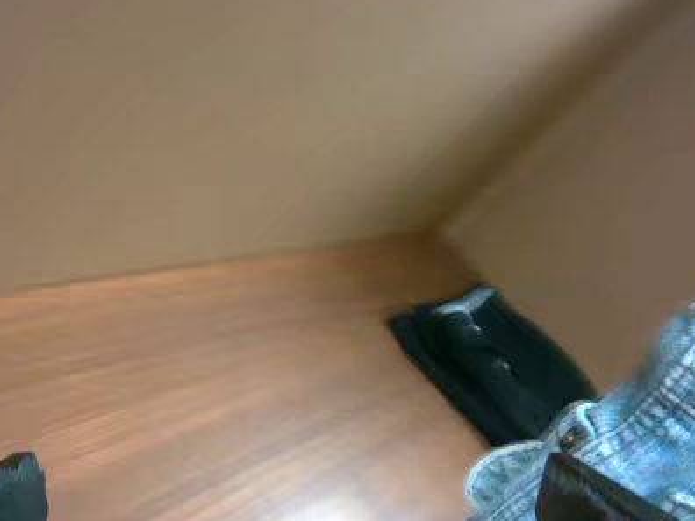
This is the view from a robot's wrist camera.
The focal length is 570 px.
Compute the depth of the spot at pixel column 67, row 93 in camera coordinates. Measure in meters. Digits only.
0.359
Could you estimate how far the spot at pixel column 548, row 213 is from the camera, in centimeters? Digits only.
98.3
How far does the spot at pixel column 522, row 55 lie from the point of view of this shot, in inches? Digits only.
28.5
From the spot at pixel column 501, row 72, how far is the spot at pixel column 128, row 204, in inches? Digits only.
19.2
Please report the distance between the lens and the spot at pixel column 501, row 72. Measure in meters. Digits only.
0.729
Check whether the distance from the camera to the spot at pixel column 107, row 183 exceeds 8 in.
Yes
